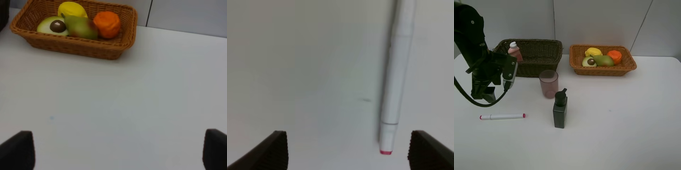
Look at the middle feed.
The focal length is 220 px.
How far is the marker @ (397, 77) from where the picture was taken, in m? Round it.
Approximately 0.18 meters

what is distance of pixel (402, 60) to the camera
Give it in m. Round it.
Approximately 0.18 meters

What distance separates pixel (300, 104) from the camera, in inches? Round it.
Approximately 8 inches

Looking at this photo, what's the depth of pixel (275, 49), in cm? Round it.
Approximately 18 centimeters

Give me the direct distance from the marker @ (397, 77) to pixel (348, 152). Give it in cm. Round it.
Approximately 9 centimeters

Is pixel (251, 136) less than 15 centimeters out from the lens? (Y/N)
N

